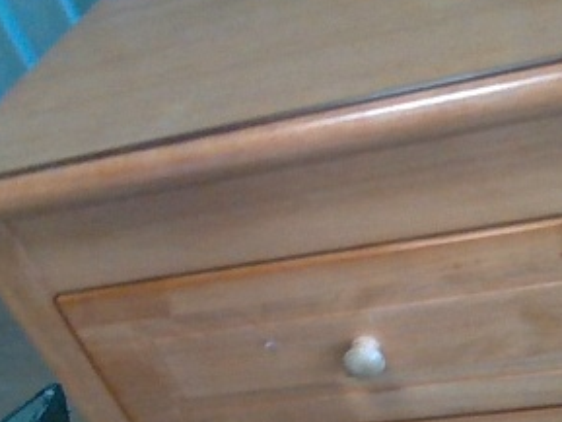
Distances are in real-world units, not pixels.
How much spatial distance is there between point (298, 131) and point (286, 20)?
0.496ft

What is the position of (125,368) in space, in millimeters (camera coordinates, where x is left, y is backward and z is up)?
(104, -523, -106)

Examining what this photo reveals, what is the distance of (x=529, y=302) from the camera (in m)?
0.43

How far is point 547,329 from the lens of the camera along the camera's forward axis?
0.44 metres

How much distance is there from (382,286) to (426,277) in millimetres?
27

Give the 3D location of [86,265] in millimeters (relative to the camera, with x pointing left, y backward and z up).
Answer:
(117, -473, -33)

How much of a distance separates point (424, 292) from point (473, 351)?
5.5cm

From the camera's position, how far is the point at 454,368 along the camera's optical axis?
0.47 meters

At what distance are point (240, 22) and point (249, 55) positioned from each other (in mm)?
71

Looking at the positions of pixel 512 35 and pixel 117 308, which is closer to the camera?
pixel 512 35

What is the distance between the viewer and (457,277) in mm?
431

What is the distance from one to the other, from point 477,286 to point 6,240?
277 millimetres

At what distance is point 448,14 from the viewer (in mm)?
430

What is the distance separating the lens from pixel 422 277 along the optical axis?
0.43m

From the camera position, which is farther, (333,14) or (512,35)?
(333,14)

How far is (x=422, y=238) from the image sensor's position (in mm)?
425

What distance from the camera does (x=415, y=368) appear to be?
1.572 ft

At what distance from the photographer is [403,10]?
1.499 ft

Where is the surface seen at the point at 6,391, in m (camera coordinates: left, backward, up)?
(0.394, -1.120, -0.261)

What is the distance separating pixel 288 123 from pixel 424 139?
0.223 ft
